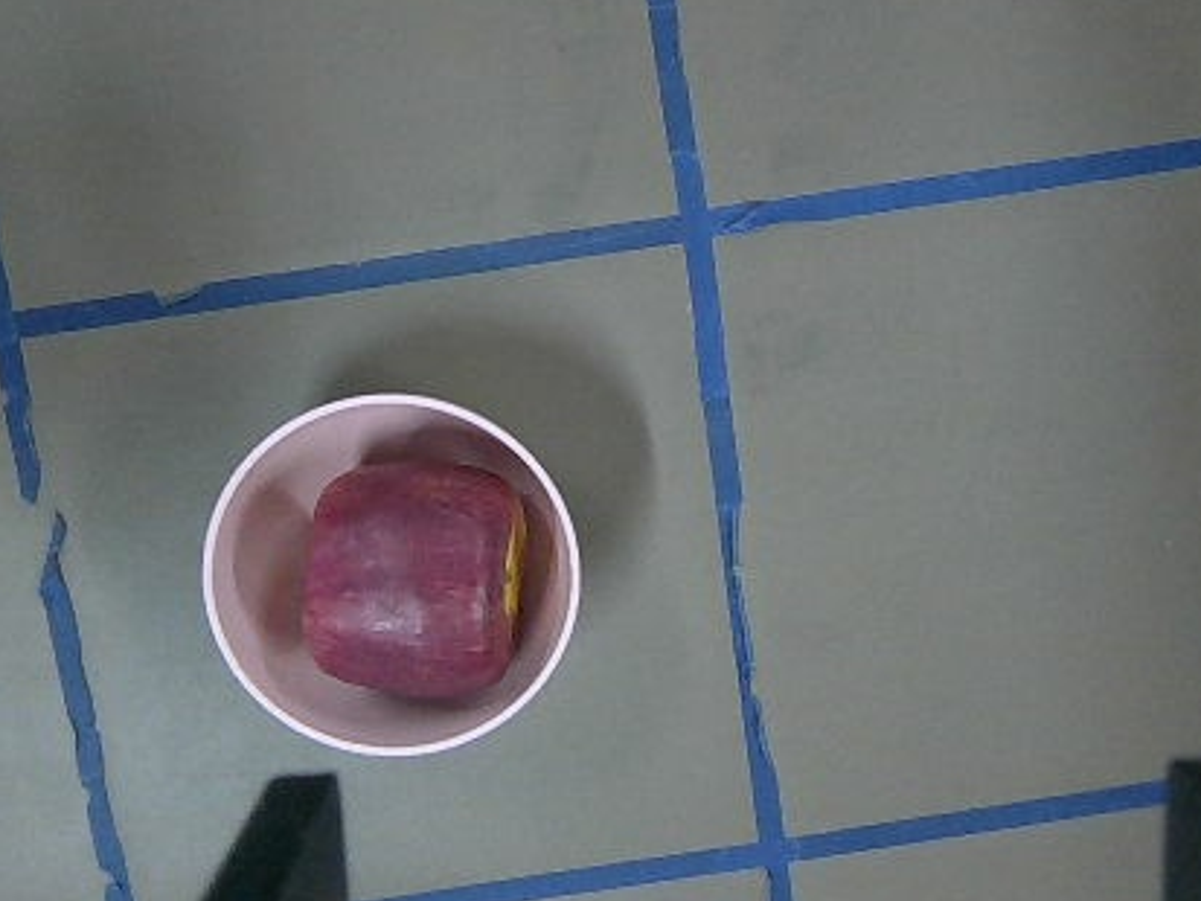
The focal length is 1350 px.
- Poking the apple so it moves away from the image's vertical centre line: left or right side?
= right
- Is the apple closer to the left or right edge of the photo?
= left
